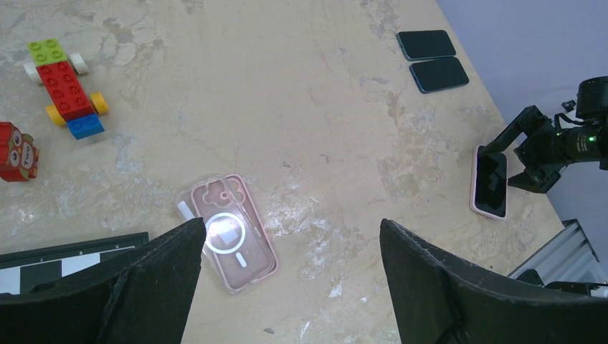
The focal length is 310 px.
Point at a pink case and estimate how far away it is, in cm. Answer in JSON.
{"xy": [237, 249], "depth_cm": 41.9}
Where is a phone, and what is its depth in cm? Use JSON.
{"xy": [437, 74], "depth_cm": 66.6}
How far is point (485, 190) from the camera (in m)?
0.606
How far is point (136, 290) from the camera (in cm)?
8.7
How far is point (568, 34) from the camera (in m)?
0.583
